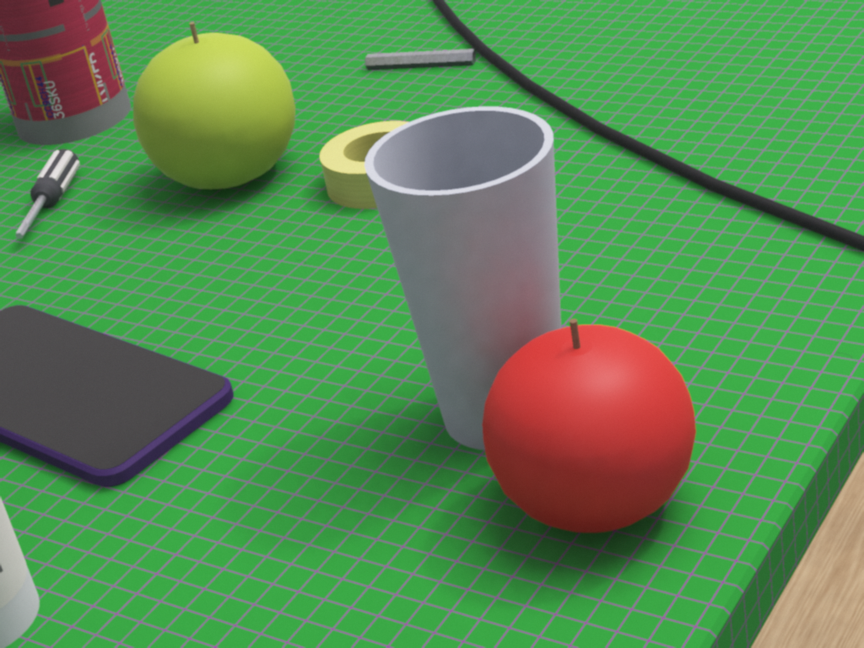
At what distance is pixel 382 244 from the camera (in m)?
0.743

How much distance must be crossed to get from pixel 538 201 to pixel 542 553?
0.387 ft

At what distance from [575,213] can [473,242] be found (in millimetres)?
205

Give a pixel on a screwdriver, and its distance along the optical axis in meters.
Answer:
[51,185], 0.826 meters

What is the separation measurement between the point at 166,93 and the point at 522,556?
0.337 m

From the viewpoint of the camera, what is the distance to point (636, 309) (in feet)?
2.169

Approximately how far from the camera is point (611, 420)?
0.508 metres

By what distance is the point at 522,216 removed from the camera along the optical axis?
0.541 metres

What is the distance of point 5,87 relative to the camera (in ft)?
2.944

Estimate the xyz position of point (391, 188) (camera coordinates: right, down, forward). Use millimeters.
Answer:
(-13, -45, 539)

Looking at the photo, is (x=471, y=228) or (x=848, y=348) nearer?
(x=471, y=228)

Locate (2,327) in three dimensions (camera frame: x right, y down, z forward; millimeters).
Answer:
(-190, 2, 719)

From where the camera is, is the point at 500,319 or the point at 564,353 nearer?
the point at 564,353

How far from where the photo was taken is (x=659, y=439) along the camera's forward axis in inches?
20.23

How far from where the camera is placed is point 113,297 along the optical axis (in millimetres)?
742

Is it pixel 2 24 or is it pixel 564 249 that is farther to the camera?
pixel 2 24

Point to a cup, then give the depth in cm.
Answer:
[471,245], 54.0 cm

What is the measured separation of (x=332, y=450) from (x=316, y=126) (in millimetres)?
295

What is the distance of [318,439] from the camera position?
0.621 metres
